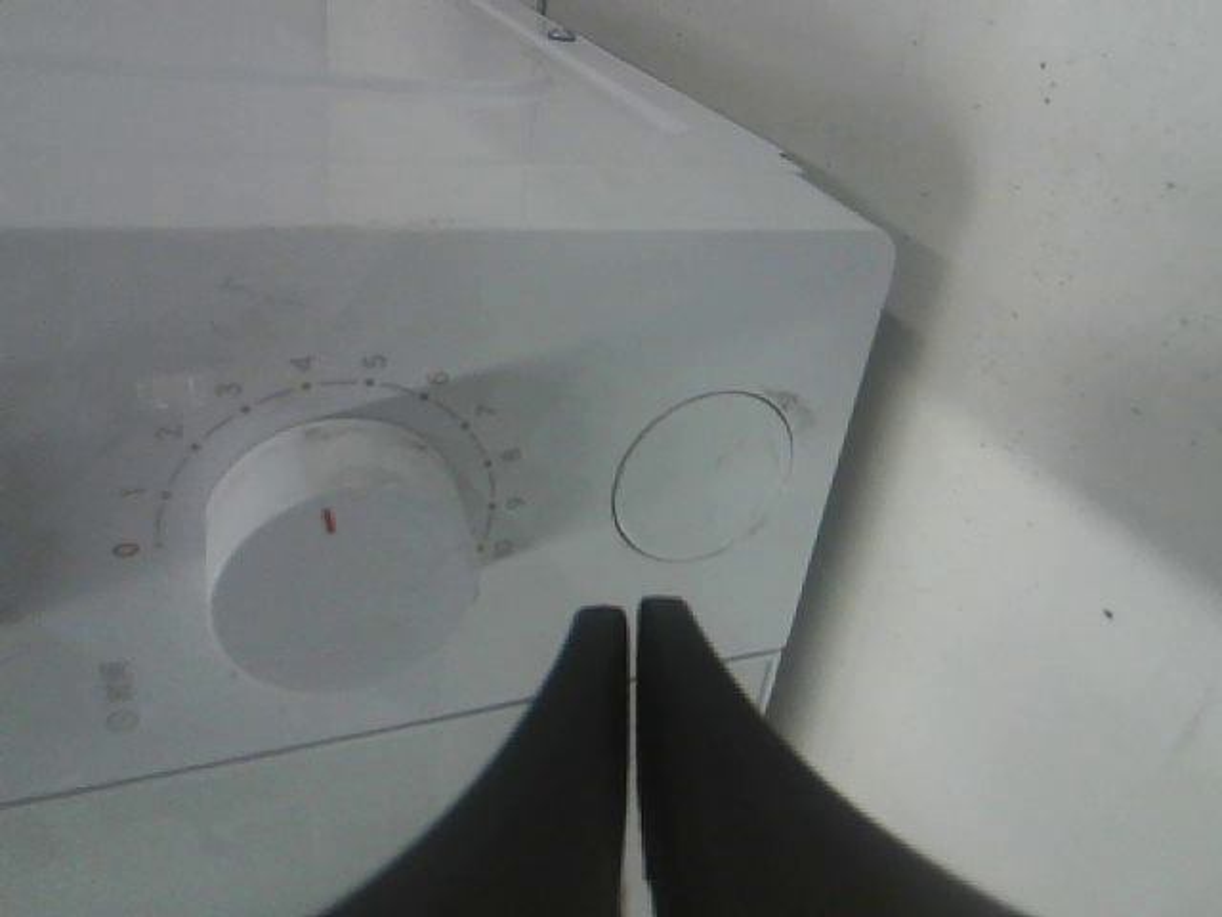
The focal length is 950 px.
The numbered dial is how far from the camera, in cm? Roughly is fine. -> 13
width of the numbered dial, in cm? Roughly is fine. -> 3
